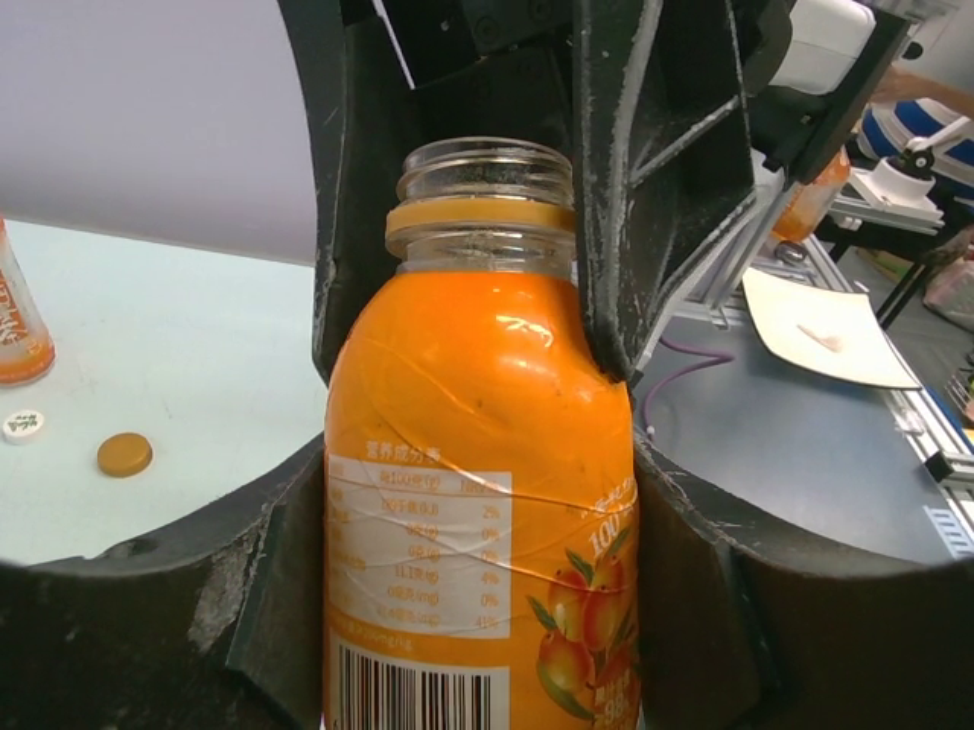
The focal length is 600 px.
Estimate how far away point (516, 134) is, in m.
0.163
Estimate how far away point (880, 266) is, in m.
2.049
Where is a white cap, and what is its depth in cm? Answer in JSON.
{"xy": [22, 425], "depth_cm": 50.3}
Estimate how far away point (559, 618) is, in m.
0.098
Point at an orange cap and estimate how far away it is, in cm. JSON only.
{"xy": [125, 453], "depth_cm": 50.2}
